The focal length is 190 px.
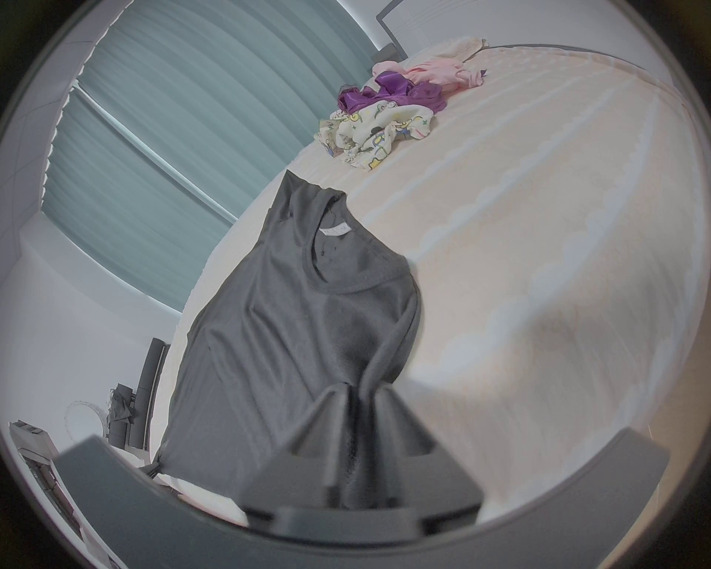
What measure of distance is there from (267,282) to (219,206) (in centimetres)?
165.2

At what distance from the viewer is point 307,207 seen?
289 millimetres

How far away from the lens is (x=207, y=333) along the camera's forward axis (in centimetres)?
35.0

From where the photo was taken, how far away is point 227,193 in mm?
1315

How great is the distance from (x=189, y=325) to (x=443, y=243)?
33.16 inches

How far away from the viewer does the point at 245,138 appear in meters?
1.092

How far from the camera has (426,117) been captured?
205 millimetres

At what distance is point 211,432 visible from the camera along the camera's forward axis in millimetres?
195

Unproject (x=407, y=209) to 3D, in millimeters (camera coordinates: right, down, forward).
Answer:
(48, -69, 167)

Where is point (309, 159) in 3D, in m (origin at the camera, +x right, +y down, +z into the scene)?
(-0.178, -0.482, 0.650)

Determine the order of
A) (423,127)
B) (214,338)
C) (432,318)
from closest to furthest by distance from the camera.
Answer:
(432,318) → (423,127) → (214,338)

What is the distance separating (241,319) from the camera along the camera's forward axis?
0.280m

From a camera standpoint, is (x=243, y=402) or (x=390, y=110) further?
(x=390, y=110)

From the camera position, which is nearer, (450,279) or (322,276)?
(450,279)

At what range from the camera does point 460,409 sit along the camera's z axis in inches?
2.90

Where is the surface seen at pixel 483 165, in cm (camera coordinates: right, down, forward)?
(11.6, -10.7, 13.6)

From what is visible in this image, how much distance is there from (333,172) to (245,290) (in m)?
0.285

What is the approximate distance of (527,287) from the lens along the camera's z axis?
7.9 cm

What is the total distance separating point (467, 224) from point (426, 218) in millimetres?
35

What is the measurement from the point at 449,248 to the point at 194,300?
106.7 cm

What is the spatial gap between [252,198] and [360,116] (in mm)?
1498

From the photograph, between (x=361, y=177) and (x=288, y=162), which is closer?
(x=361, y=177)

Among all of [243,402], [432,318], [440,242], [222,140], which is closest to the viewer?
[432,318]
